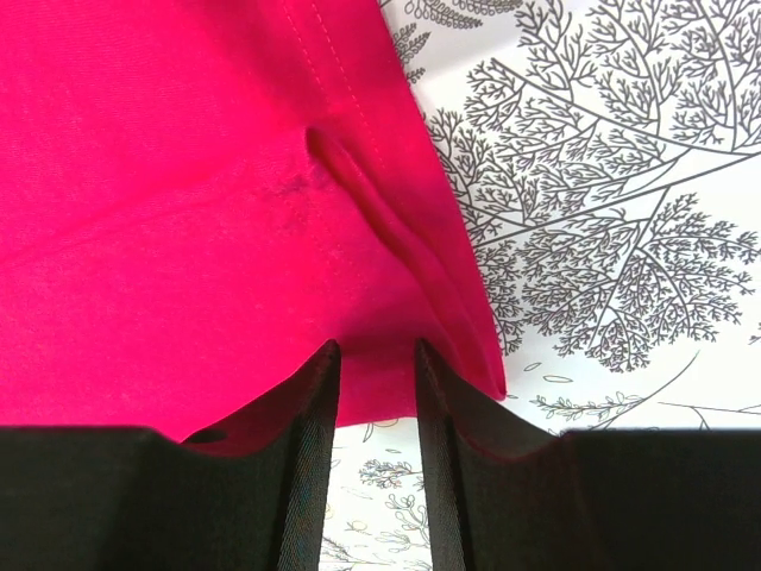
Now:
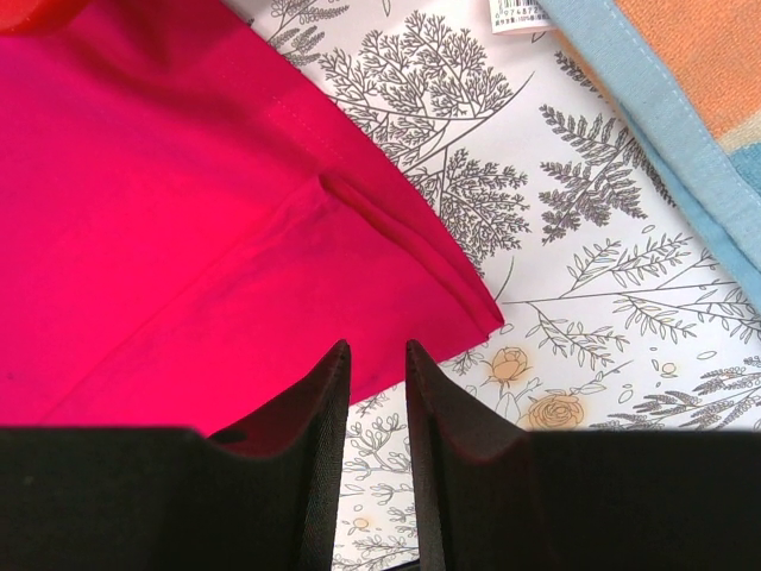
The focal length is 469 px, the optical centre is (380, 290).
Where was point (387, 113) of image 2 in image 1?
[596, 119]
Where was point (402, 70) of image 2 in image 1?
[647, 56]
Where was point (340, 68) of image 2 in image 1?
[548, 32]
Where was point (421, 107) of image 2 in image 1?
[654, 120]
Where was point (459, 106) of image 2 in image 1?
[715, 130]
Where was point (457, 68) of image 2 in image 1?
[739, 68]
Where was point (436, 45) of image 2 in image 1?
[722, 24]
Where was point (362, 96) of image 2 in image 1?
[566, 85]
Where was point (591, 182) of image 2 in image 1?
out of view
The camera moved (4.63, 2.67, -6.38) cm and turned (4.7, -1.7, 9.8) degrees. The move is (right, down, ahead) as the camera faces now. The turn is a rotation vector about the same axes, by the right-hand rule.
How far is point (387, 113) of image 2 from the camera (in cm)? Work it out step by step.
In image 1: (596, 119)
Lens distortion: small
Corrected for the turn = (596, 119) rotated by (-4.7, 1.7, -9.8) degrees = (578, 125)
Disparity in x = 578 - 387 = 191 px
Pixels from centre = 578 - 380 = 198 px
Depth = (focal length · move right - pixels from centre · move ahead) / disparity = (469 · 4.63 - 198 · (-6.38)) / 191 = (2171.47 - (-1263.24)) / 191 = 3434.71 / 191 = 18.0 cm
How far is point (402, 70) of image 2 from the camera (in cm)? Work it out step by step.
In image 1: (647, 56)
Lens distortion: small
Corrected for the turn = (647, 56) rotated by (-4.7, 1.7, -9.8) degrees = (615, 57)
Disparity in x = 615 - 402 = 213 px
Pixels from centre = 615 - 380 = 235 px
Depth = (focal length · move right - pixels from centre · move ahead) / disparity = (469 · 4.63 - 235 · (-6.38)) / 213 = (2171.47 - (-1499.3)) / 213 = 3670.77 / 213 = 17.2 cm
